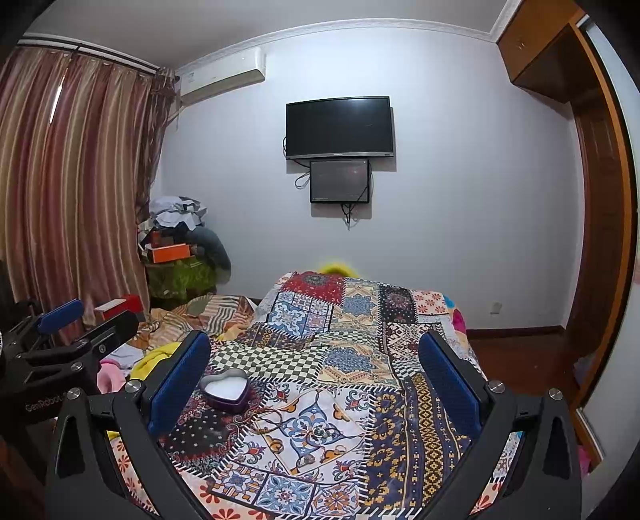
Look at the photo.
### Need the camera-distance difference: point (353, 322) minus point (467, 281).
Just about -2.2 feet.

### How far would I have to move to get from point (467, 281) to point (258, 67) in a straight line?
~7.3 feet

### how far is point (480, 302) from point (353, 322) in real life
They're about 4.3 feet apart.

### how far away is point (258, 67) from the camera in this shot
Approximately 4.7 feet.

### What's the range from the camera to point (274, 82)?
Somewhere near 5.0 feet.

